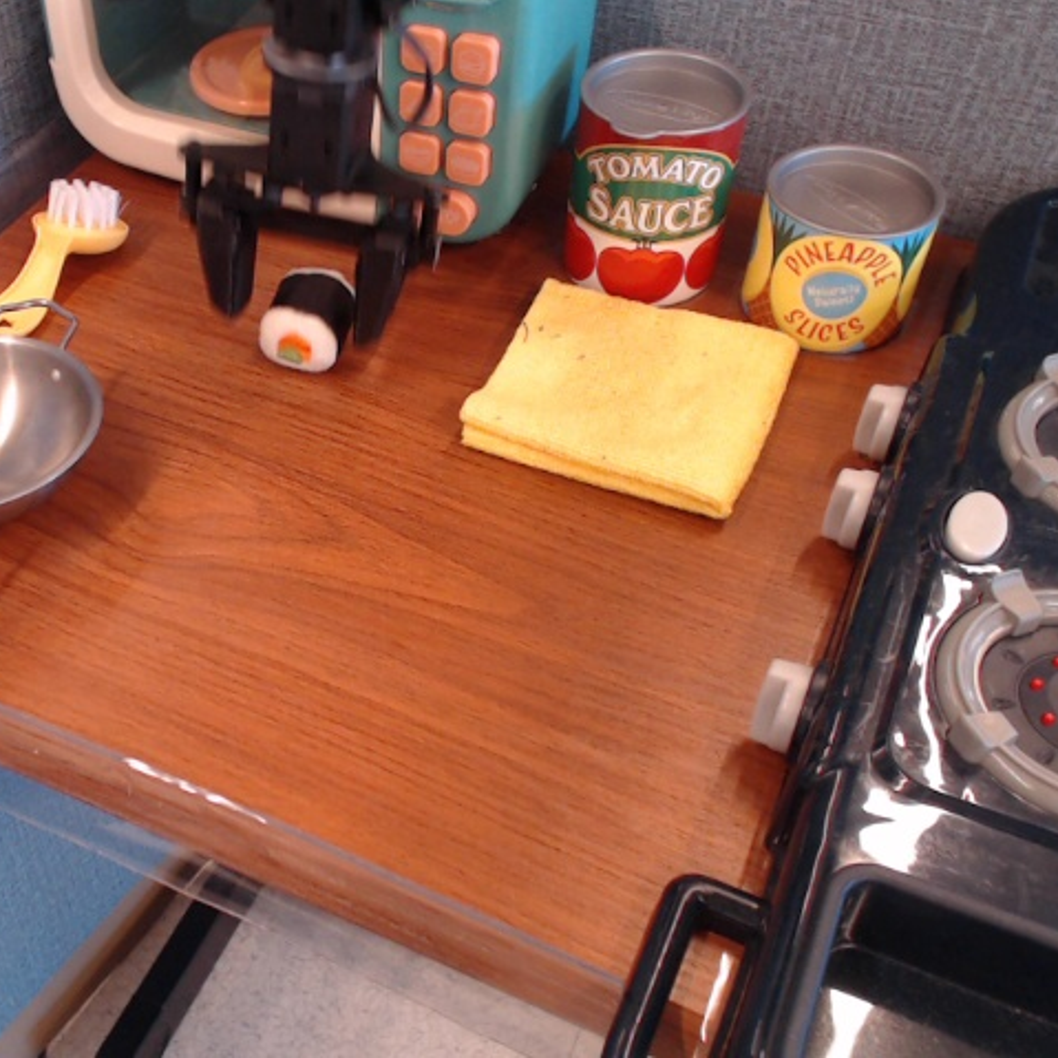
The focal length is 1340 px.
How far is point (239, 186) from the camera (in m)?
0.52
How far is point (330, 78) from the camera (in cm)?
45.2
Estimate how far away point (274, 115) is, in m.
0.47
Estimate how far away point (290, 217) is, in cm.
50.5
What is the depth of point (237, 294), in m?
0.54
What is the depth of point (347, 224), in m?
0.50
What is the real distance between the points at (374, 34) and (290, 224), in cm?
7.5
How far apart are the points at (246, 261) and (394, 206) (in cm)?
7.0
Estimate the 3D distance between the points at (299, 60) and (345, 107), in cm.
2.3
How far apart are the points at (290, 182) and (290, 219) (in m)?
0.02
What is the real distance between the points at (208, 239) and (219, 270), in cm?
1.3
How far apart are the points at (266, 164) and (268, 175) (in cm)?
0.6
